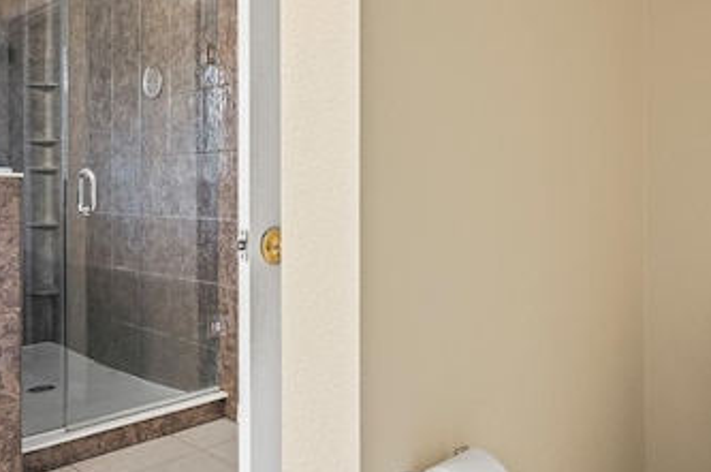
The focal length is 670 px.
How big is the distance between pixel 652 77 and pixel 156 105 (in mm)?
2483

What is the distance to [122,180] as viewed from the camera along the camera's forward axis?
353 cm

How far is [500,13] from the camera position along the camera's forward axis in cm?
117

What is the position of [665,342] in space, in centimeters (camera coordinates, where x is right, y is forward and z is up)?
(81, 169, -28)

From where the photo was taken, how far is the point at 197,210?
3.33m

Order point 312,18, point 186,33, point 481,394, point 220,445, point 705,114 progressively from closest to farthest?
point 312,18 → point 481,394 → point 705,114 → point 220,445 → point 186,33

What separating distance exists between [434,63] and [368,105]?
0.18 metres

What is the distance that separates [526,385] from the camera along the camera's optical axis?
49.1 inches

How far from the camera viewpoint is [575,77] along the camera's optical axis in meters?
1.40

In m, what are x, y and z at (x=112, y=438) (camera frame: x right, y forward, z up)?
(-0.99, 2.77, -0.84)

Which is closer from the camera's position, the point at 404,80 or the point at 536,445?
the point at 404,80

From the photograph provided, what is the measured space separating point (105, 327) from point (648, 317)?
2761 millimetres

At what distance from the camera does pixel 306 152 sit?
0.96 metres

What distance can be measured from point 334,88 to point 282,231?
219 mm

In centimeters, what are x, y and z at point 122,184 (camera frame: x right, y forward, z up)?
(-117, 353, 25)

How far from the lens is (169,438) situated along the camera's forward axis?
114 inches

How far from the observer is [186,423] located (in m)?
3.02

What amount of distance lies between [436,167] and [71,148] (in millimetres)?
2901

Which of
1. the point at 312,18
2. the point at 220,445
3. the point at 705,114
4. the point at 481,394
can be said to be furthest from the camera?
the point at 220,445

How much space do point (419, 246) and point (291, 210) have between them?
7.7 inches

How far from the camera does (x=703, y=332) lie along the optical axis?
162 cm

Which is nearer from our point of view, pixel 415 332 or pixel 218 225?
pixel 415 332
